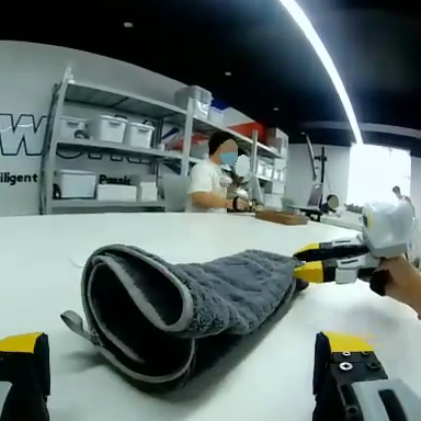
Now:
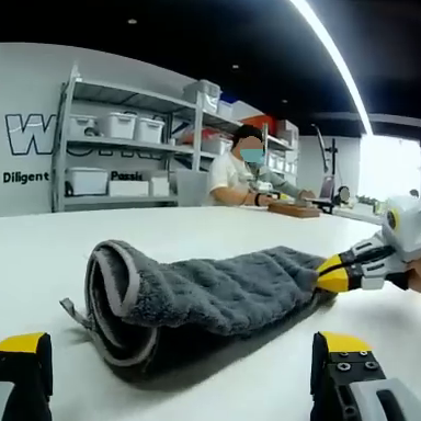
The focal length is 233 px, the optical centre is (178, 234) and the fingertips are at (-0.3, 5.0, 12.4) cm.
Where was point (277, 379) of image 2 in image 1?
[268, 379]
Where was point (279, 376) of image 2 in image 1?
[270, 376]
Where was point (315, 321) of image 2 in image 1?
[299, 320]
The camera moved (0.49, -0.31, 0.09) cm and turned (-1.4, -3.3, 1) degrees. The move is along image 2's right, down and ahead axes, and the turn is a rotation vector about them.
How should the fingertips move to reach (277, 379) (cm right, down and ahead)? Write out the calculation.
Same point in image 1: (268, 379)
Lens distortion: too large to triangulate
Depth by eye ~ 14.7 cm
Right of the camera ~ 7.9 cm
Down from the camera ~ 11.6 cm
Offset = (right, down, depth) - fingertips = (7.9, 11.6, 14.7) - (-0.3, 5.0, 12.4) = (8.2, 6.6, 2.3) cm
Between the fingers? no
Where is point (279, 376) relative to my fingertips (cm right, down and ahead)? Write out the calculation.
Same point in image 1: (270, 376)
Lens distortion: too large to triangulate
Depth by eye ~ 15.1 cm
Right of the camera ~ 8.2 cm
Down from the camera ~ 11.6 cm
Offset = (right, down, depth) - fingertips = (8.2, 11.6, 15.1) - (-0.3, 5.0, 12.4) = (8.5, 6.6, 2.7) cm
Between the fingers? no
